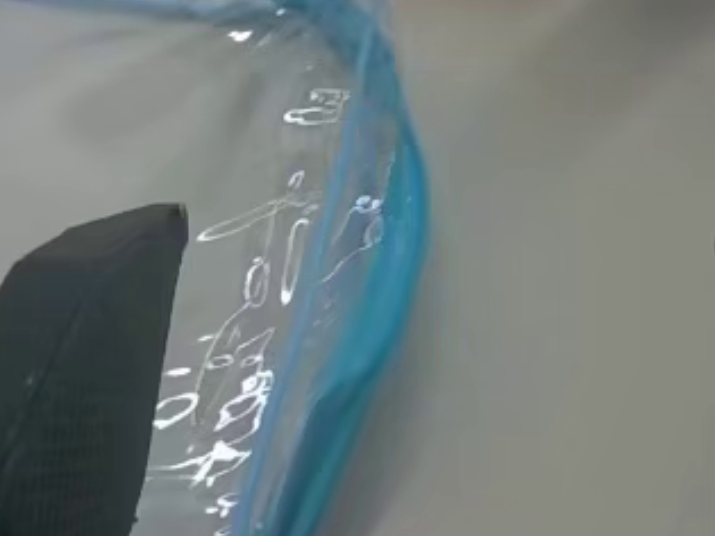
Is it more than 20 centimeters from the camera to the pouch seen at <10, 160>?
yes

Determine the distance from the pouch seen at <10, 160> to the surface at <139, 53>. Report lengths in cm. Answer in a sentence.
Taking depth into account, the pouch seen at <10, 160> and the surface at <139, 53> are 6.1 centimeters apart.

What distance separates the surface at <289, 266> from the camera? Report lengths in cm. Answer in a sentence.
The distance from the camera to the surface at <289, 266> comes out to 24.8 centimeters.

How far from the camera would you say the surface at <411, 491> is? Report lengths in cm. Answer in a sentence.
The distance from the camera to the surface at <411, 491> comes out to 20.5 centimeters.

